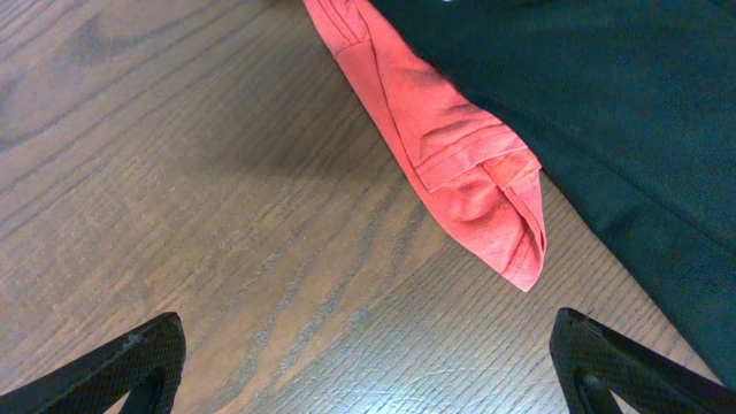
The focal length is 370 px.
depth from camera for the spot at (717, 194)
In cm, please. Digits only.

21.6

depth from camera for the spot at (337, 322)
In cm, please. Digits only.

22.7

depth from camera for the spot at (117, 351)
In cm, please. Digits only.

7.2

